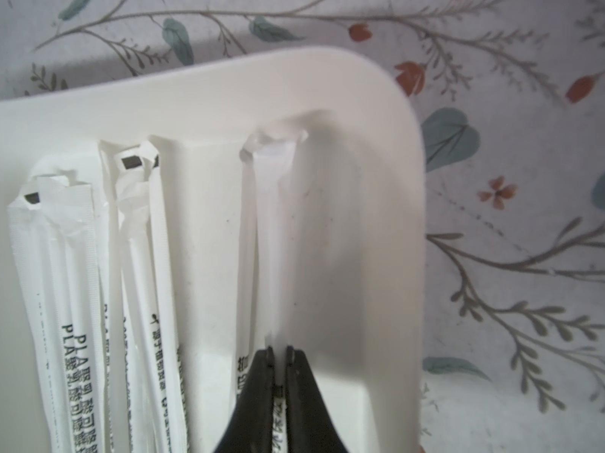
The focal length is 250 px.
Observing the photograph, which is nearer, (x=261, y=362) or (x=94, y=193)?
(x=261, y=362)

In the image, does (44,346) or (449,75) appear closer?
(449,75)

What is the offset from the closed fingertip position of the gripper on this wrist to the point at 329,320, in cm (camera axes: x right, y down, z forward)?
(1.9, -1.3, 1.2)

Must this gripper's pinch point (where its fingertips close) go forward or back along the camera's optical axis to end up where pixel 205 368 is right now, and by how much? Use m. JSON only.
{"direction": "forward", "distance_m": 0.020}

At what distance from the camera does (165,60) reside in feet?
0.347

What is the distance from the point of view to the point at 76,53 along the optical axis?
0.361ft

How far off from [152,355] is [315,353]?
7.5cm

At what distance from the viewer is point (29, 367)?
120mm

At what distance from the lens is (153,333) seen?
0.111 m

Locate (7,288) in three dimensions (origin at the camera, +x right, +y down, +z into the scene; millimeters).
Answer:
(-146, 29, 112)

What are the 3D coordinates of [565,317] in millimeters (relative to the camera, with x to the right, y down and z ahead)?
(92, 30, 100)

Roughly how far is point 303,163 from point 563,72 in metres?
0.090

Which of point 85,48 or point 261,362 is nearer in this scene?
point 261,362

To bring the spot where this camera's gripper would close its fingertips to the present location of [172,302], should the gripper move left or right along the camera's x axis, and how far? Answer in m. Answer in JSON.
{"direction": "left", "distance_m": 0.051}

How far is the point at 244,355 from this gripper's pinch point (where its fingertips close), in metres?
0.025

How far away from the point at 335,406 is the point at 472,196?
9.6 cm

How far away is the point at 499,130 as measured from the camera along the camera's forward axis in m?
0.095

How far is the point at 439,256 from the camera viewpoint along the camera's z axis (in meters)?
0.102

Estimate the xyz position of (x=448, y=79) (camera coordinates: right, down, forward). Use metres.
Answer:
(0.052, -0.049, 0.095)

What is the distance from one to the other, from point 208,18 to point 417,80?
87mm

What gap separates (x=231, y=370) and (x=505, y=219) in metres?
0.124

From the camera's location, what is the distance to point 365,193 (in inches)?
3.98

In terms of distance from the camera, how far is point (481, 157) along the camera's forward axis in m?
0.097

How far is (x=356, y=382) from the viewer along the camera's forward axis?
0.110 m

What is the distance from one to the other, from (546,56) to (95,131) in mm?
169
